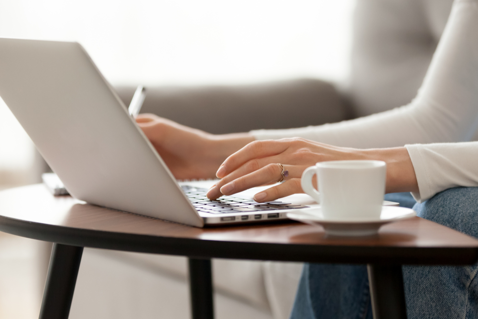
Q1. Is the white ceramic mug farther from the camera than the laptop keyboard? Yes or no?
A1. no

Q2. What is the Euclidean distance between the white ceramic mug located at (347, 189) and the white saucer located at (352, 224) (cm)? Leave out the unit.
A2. 3.8

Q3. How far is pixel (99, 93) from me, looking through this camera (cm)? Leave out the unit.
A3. 77.2

